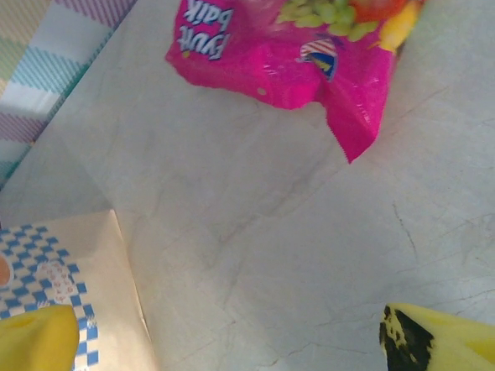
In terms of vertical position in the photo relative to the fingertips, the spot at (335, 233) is further up.
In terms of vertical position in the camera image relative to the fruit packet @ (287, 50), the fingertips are further down.
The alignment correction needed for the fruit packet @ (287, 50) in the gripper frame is 4 cm right and 6 cm up.
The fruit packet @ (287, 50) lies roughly 19 cm from the fingertips.
